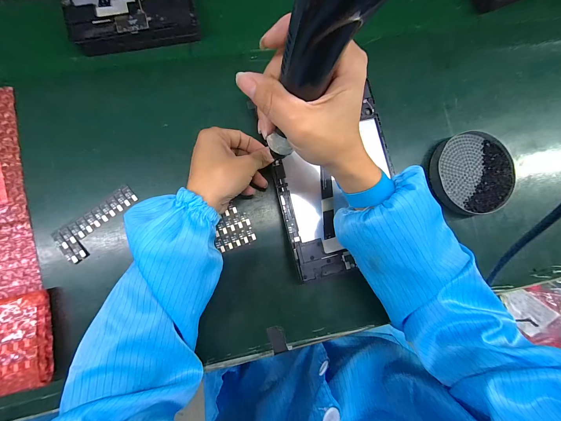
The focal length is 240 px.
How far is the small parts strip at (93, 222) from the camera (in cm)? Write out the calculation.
Opposite edges: (59, 250), (138, 197)
Physical span ≈ 11.1 cm
Apparent span = √((138 − 59)² + (250 − 197)²) = 95 px
Distance = focal length × physical span ÷ apparent span = 240 × 11.1 ÷ 95 = 28.0 cm
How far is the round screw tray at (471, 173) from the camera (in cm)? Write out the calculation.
Opposite edges: (427, 173), (515, 173)
Physical span ≈ 12.3 cm
Apparent span = 515 − 427 = 88 px
Distance = focal length × physical span ÷ apparent span = 240 × 12.3 ÷ 88 = 33.5 cm
